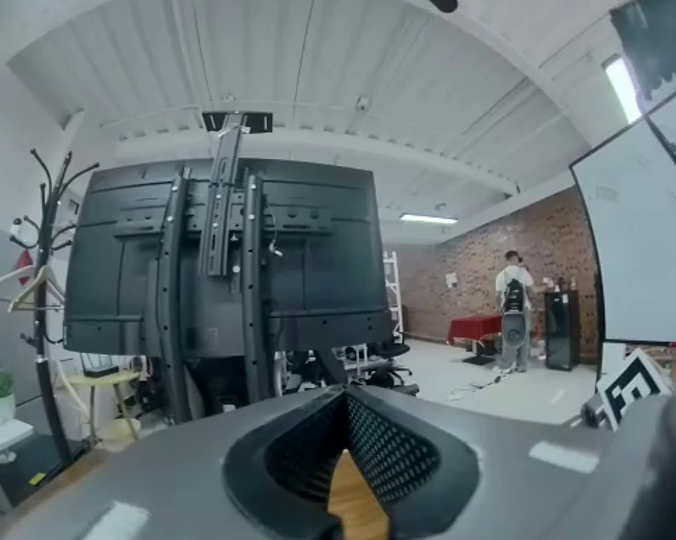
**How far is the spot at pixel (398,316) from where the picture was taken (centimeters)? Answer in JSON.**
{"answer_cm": 319.8}

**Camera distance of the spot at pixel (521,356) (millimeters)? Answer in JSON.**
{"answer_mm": 1924}

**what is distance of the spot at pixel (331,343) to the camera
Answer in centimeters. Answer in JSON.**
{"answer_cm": 58.0}

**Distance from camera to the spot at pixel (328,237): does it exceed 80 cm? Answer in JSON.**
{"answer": false}

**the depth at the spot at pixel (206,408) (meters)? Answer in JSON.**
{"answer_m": 0.797}

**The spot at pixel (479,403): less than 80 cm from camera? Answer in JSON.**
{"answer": false}

